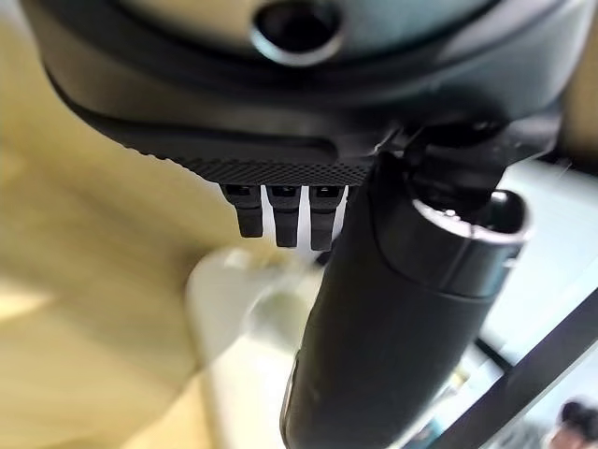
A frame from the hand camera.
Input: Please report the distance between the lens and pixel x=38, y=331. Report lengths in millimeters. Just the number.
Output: 141
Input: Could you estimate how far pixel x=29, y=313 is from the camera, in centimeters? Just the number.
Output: 14.2
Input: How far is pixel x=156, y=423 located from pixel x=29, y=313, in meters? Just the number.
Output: 0.088
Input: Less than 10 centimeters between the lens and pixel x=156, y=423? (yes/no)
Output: no
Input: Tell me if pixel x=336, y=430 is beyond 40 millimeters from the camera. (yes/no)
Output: yes
